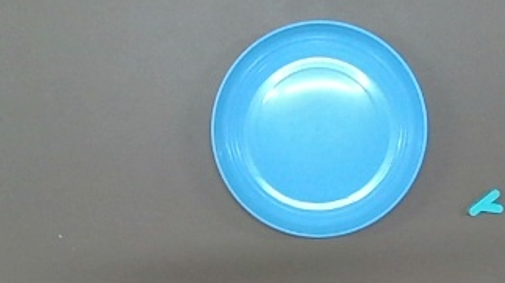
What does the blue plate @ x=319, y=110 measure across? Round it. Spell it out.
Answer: Twenty centimetres.
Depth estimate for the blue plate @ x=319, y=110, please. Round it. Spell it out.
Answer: Fifty-seven centimetres.
